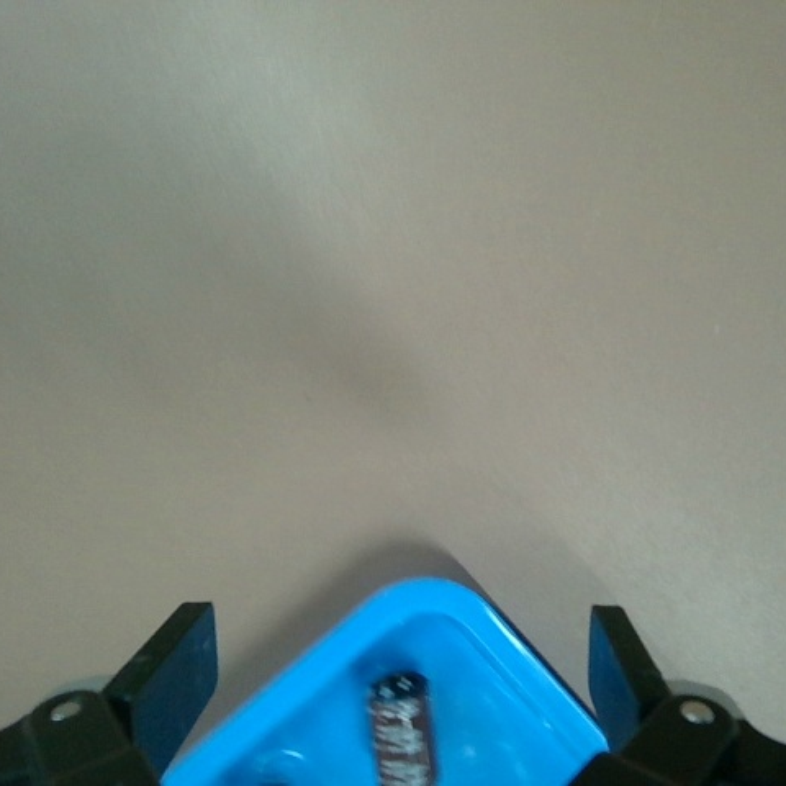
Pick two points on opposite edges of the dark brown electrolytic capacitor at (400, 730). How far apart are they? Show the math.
Actual size ≈ 2.4 cm
Opposite edges: (373, 733), (430, 727)
Apparent size = √((430 - 373)² + (733 - 727)²) = 57 px
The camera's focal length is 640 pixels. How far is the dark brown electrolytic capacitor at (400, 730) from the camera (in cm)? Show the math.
Depth = focal length × actual size / apparent size = 640 × 2.4 / 57 = 26.9 cm
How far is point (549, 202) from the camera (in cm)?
29.3
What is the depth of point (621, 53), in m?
0.29
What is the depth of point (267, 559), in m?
0.30
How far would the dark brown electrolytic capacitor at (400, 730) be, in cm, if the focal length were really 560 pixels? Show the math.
Depth = focal length × actual size / apparent size = 560 × 2.4 / 57 = 23.6 cm
